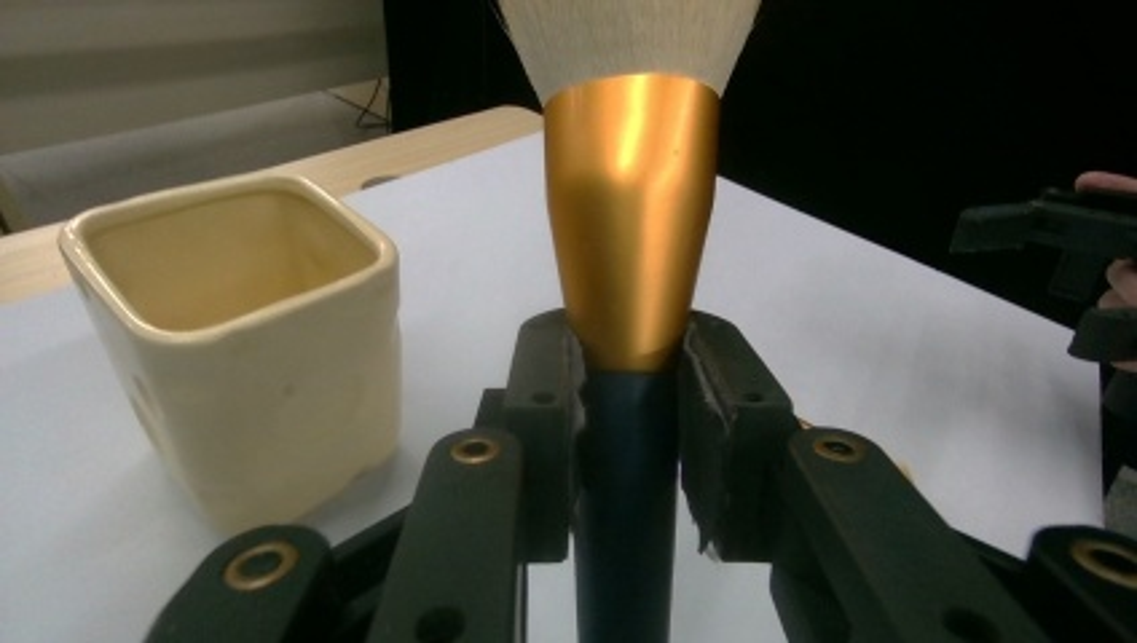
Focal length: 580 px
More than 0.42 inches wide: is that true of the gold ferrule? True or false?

true

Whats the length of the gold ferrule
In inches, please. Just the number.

1.6

